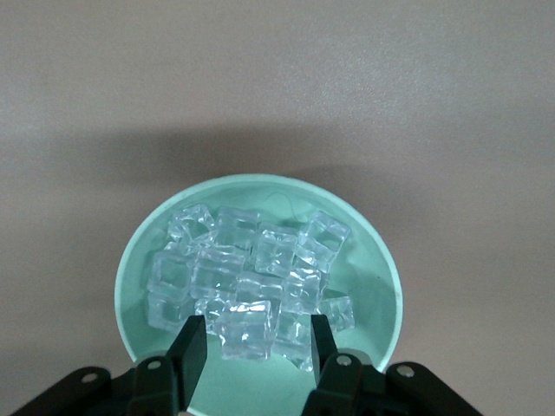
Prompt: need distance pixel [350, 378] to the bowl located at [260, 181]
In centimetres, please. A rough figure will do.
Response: 8 centimeters

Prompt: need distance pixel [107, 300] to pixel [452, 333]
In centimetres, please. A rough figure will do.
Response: 23 centimeters

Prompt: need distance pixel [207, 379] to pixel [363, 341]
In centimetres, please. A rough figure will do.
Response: 9 centimeters

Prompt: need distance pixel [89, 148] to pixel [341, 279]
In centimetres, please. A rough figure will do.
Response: 16 centimeters

